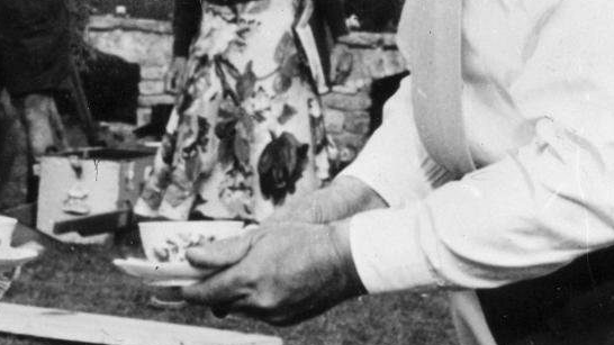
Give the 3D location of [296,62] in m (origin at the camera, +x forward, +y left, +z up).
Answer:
(7.03, 0.05, 0.50)

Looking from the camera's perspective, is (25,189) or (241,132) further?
(25,189)

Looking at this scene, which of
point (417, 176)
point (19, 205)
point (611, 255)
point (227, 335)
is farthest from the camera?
point (19, 205)

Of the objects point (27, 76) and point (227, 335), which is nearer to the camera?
point (227, 335)

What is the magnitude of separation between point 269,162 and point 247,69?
439 mm

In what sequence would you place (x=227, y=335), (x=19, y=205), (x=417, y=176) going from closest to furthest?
(x=417, y=176) < (x=227, y=335) < (x=19, y=205)

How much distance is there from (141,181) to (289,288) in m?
6.33

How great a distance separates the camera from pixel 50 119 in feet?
26.6

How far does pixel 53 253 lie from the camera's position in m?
7.43

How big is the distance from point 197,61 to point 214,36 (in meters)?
0.16

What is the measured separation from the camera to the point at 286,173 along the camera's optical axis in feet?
23.3

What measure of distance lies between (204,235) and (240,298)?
0.29m

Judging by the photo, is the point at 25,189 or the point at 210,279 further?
the point at 25,189

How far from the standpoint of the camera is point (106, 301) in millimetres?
6324

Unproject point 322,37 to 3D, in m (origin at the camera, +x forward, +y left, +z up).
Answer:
(7.07, -0.07, 0.61)

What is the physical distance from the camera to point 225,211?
23.6 ft

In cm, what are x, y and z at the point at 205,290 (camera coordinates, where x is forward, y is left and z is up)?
(195, 13, -15)

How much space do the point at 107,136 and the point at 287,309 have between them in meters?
8.06

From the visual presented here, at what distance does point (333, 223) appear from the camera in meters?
1.96

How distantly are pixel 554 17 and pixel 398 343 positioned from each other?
3.91 metres

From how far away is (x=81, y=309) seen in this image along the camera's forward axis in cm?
619

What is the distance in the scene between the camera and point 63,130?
8.61m

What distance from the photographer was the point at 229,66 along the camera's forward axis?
7058 mm
